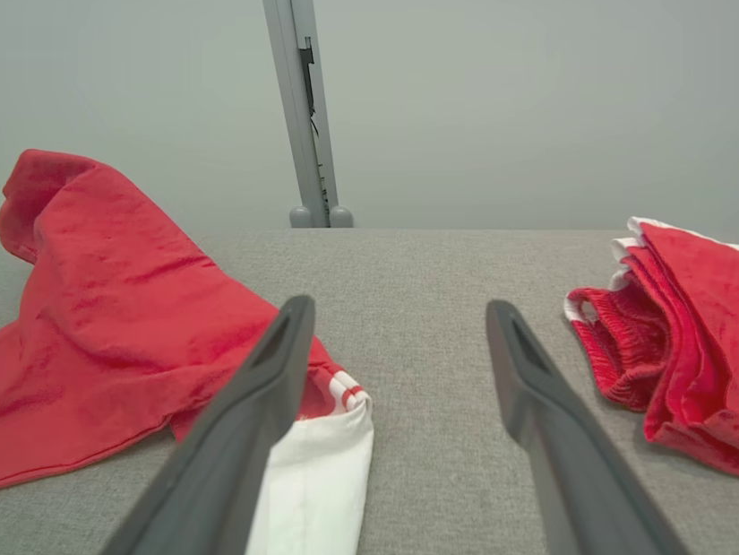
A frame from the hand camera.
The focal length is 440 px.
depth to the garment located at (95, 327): 270 mm.
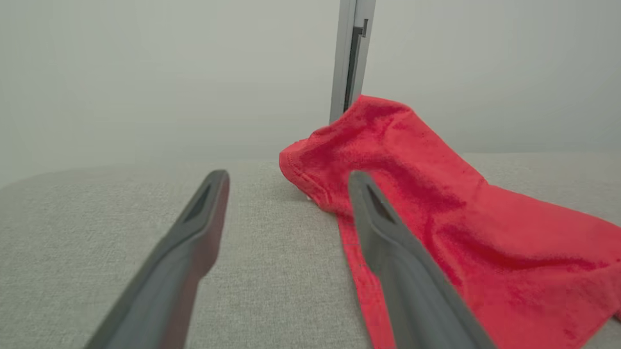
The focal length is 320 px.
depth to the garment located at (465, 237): 248 mm.
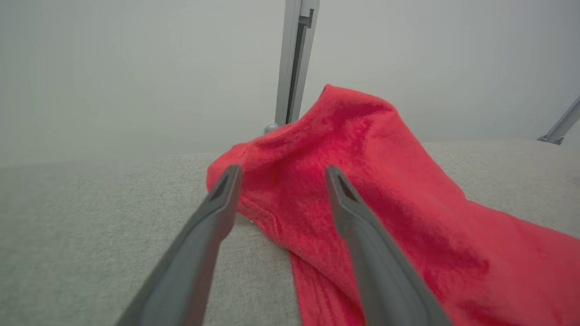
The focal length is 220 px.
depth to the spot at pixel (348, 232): 79 mm.
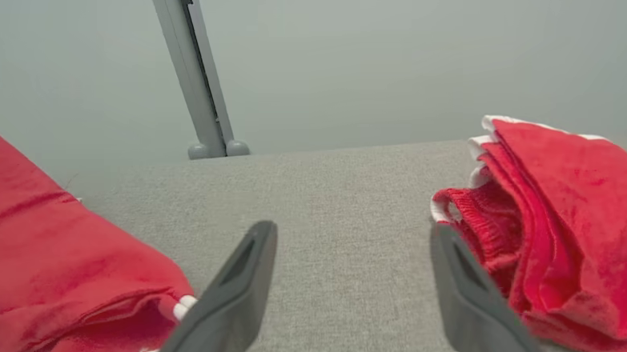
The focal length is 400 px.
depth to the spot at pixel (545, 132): 232 mm.
